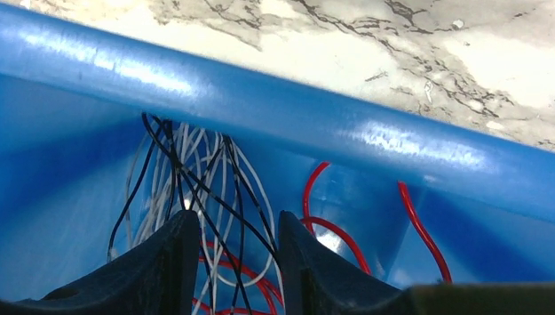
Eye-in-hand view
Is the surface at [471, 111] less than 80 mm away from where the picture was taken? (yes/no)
no
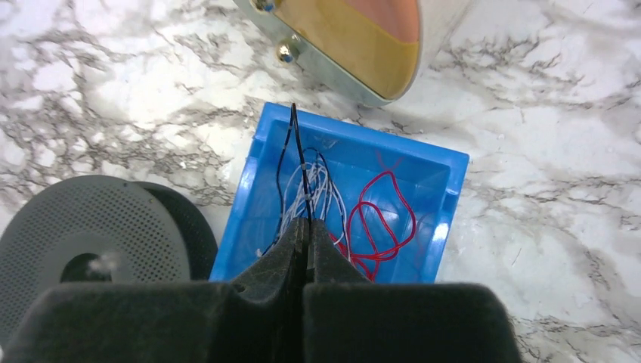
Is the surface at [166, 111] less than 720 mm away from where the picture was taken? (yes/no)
yes
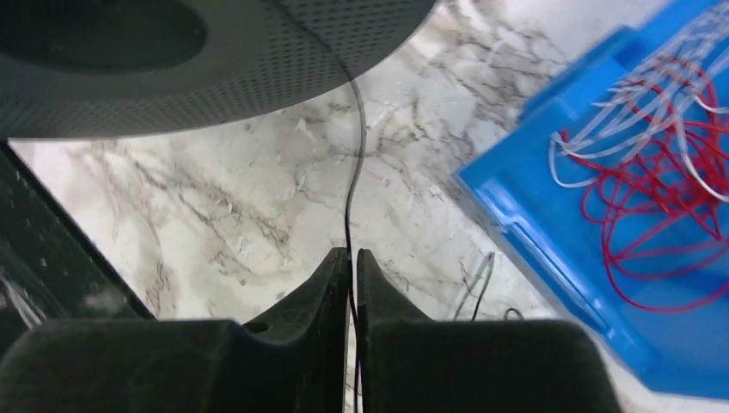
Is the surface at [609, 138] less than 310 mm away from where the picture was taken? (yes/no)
yes
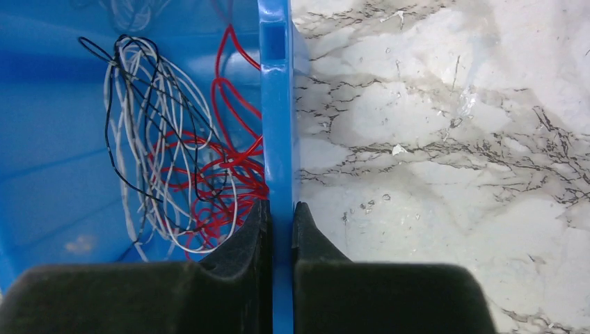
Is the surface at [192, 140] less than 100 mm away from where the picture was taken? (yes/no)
no
